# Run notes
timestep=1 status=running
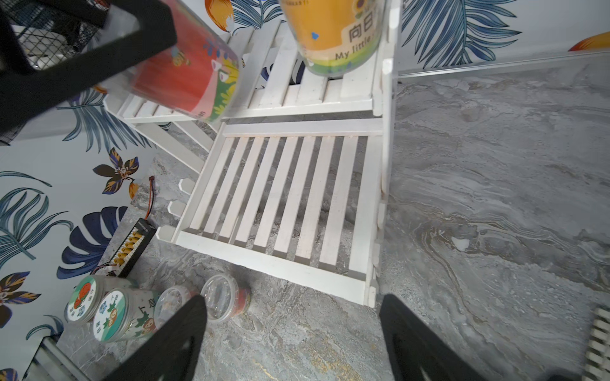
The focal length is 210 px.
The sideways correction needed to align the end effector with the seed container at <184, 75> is 65 millimeters left.
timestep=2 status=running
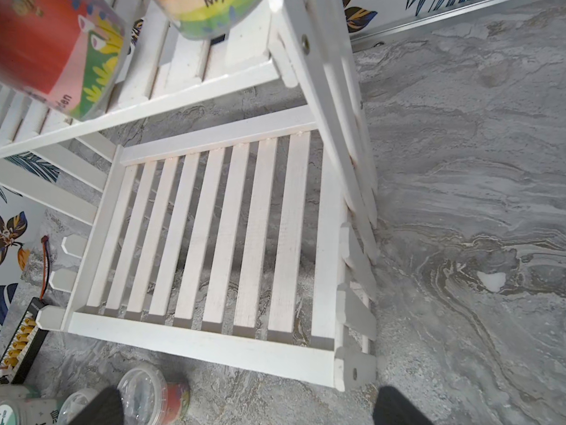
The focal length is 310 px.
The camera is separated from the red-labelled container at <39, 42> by 135 millimeters.
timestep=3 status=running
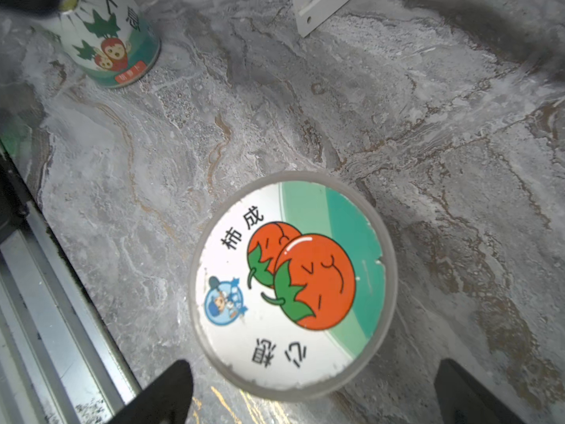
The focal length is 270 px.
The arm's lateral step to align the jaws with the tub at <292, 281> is 10 millimeters left.
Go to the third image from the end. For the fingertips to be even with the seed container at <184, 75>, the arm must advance 74 millimeters.
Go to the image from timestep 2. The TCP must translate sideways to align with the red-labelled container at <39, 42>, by 94 millimeters left.
